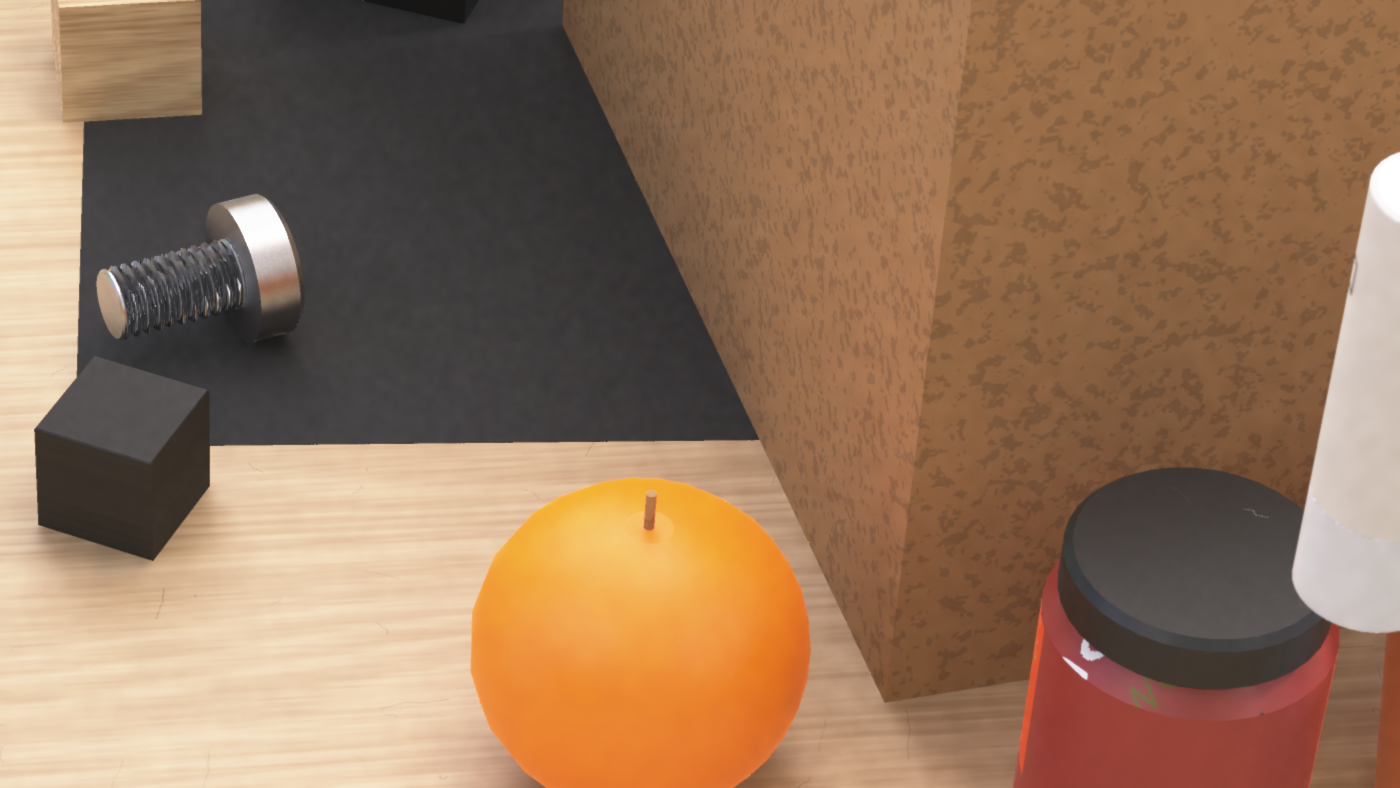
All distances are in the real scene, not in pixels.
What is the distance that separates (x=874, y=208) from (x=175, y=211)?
261 millimetres

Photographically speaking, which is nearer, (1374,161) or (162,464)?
(1374,161)

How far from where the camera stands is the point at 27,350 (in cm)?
115.4

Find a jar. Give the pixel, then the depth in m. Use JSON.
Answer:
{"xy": [1177, 642], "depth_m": 0.947}

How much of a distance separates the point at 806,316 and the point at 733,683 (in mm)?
130

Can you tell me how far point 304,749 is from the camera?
3.422 feet

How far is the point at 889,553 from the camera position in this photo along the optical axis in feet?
3.439

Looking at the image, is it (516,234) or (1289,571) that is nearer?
(1289,571)

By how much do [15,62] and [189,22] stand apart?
2.58 inches

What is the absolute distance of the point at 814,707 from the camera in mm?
1066

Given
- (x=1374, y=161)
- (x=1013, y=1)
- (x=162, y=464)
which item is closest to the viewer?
(x=1013, y=1)

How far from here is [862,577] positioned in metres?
1.072

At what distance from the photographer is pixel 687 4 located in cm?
115.4

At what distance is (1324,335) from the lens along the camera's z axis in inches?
40.67

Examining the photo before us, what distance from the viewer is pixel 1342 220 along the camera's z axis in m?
1.011

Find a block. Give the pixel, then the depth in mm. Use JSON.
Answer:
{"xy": [122, 457], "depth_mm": 1074}

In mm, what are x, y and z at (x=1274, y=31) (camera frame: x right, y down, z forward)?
(128, -81, 968)

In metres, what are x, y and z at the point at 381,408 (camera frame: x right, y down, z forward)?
(-0.084, 0.004, 1.144)

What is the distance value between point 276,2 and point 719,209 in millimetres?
200
